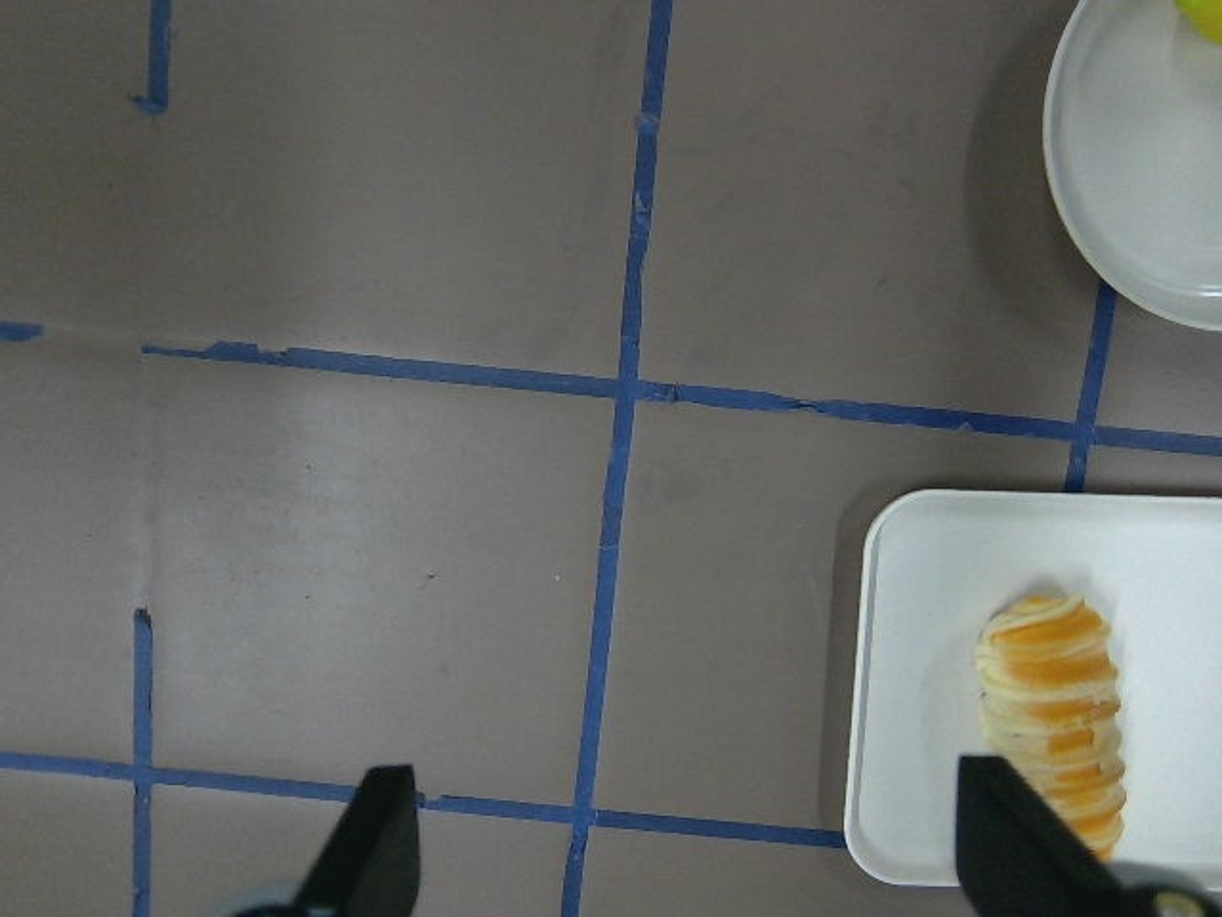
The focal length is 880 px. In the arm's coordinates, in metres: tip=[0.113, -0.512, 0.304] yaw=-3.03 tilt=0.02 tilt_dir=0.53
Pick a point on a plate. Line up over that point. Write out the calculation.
Plate: at (951, 554)
Spot straight below the gripper: (650, 510)
Gap right in the image ≈ 0.158 m
Gap up in the image ≈ -0.026 m
Image right, in the arm's axes = (cos(yaw), sin(yaw)) = (cos(-3.03), sin(-3.03)) = (-0.994, -0.111)
Image up, in the arm's axes = (-sin(yaw), cos(yaw)) = (0.111, -0.994)
Move = gap right * image right + gap up * image up = 0.158 * (-0.994, -0.111) + (-0.026) * (0.111, -0.994) = (-0.160, 0.008) m
Goal = tip + move = (0.113, -0.512) + (-0.160, 0.008) = (-0.047, -0.504) m
Length of the move = sqrt((-0.160)^2 + 0.008^2) = 0.160 m
Lined up already (within 0.02 m)? 0.160 >= 0.02, so no
